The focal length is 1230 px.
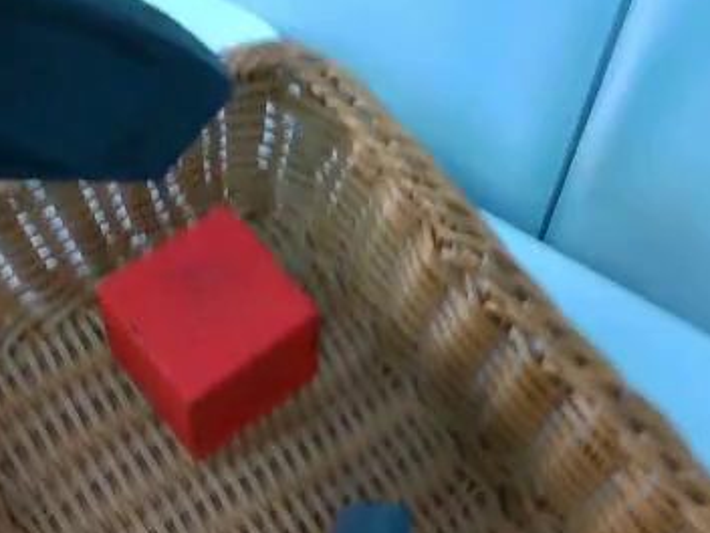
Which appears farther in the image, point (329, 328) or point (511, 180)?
point (511, 180)

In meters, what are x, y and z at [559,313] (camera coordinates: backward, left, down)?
(-0.374, -0.062, 0.014)

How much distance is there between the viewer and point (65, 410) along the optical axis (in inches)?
15.95

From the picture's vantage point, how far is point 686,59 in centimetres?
39.3

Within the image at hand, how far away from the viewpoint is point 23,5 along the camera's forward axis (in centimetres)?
13.1

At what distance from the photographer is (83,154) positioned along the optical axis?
16.3cm

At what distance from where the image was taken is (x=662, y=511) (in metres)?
0.35

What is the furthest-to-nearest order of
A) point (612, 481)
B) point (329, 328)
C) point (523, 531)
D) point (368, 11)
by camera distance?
point (368, 11) → point (329, 328) → point (523, 531) → point (612, 481)

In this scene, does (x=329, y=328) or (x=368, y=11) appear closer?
(x=329, y=328)

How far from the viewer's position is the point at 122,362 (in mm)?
404

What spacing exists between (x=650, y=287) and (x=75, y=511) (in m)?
0.24

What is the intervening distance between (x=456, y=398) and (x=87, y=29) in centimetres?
28.0

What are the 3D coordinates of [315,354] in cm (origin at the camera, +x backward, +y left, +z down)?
(-39.9, 1.3, 2.9)

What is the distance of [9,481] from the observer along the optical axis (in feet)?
1.28

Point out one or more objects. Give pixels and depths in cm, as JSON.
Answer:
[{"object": "red cube", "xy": [210, 322], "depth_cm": 36.6}, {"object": "basket", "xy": [499, 364], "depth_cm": 38.6}]

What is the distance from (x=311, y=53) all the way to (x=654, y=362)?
16.3cm

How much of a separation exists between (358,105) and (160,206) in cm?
7.7

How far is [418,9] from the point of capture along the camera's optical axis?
1.467 ft
